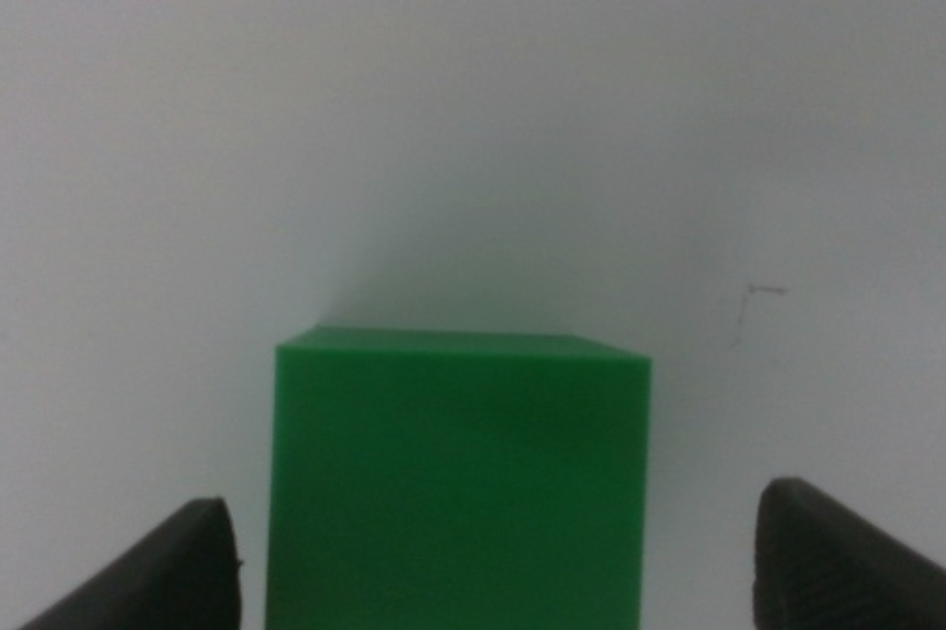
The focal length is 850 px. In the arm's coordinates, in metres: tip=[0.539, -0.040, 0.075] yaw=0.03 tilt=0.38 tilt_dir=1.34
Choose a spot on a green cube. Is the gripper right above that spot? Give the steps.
Green cube: at (457, 488)
Spot straight below the gripper: (510, 545)
Gap right in the image ≈ -0.008 m
Gap up in the image ≈ 0.008 m
Image right, in the arm's axes = (cos(yaw), sin(yaw)) = (cos(0.03), sin(0.03)) = (1.000, 0.030)
Image up, in the arm's axes = (-sin(yaw), cos(yaw)) = (-0.030, 1.000)
Move = gap right × image right + gap up × image up = -0.008 × (1.000, 0.030) + 0.008 × (-0.030, 1.000) = (-0.008, 0.008) m
New position = tip + move = (0.539, -0.040) + (-0.008, 0.008) = (0.531, -0.032) m
Distance to move = √((-0.008)² + 0.008²) = 0.011 m
Lined up (within 0.02 m)? 0.011 < 0.02, so yes
